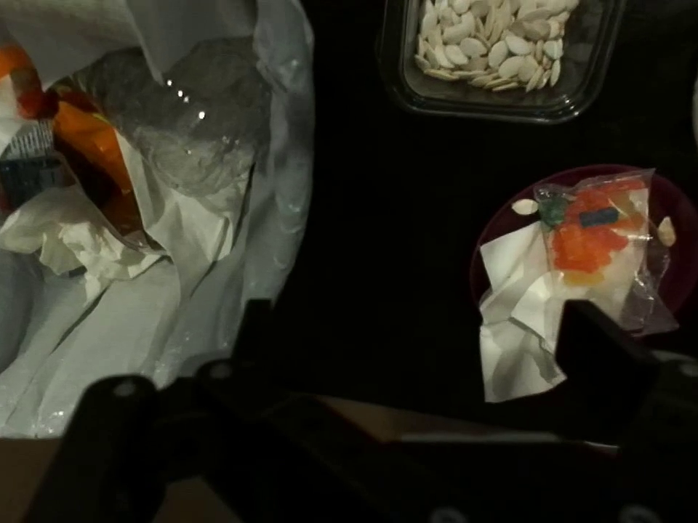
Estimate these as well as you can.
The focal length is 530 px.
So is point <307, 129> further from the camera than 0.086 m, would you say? yes
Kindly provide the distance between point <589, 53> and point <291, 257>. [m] 0.275 m
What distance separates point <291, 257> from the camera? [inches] 7.3 in
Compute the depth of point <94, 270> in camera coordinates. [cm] 27.8 cm
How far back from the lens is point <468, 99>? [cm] 37.4 cm
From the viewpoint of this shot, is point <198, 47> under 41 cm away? yes
